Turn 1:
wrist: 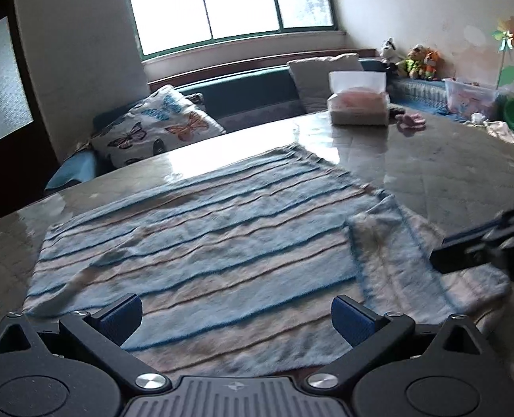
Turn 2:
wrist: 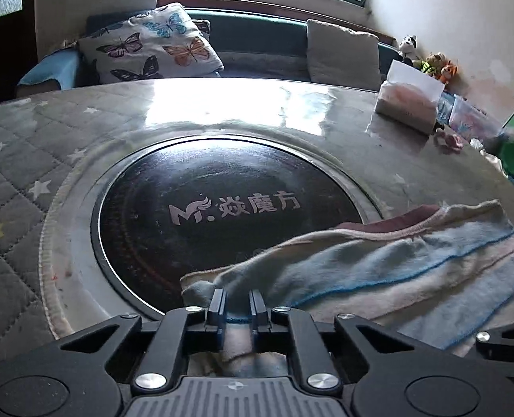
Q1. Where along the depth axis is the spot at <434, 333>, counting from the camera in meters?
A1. 0.171 m

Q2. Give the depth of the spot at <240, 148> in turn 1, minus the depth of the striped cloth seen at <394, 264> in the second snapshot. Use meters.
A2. 0.341 m

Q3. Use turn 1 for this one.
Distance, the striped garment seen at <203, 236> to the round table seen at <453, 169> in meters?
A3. 0.352 m

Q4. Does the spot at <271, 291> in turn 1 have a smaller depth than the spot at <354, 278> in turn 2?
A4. No

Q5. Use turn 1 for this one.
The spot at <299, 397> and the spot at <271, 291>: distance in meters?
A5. 0.172 m

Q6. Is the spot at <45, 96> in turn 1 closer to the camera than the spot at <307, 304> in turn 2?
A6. No

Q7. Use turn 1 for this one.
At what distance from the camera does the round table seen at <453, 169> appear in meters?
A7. 0.351 m

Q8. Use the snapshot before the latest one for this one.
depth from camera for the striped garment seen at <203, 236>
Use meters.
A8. 0.308 m

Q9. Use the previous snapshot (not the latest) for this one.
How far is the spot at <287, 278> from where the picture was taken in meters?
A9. 0.231 m

